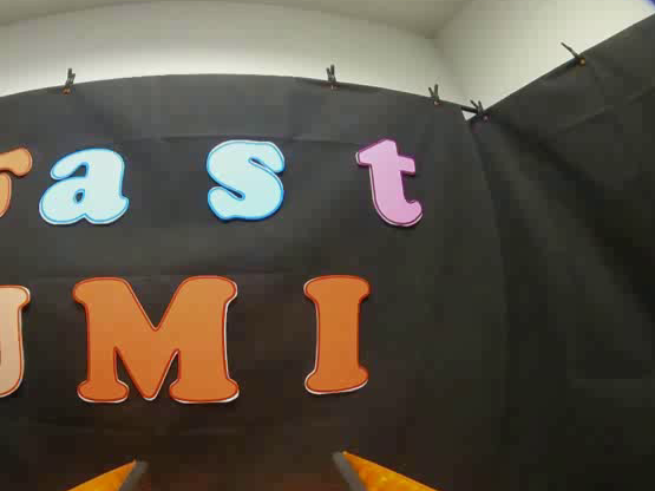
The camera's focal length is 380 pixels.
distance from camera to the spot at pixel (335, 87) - 115 cm
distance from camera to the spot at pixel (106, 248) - 74 cm
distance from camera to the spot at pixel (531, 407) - 92 cm
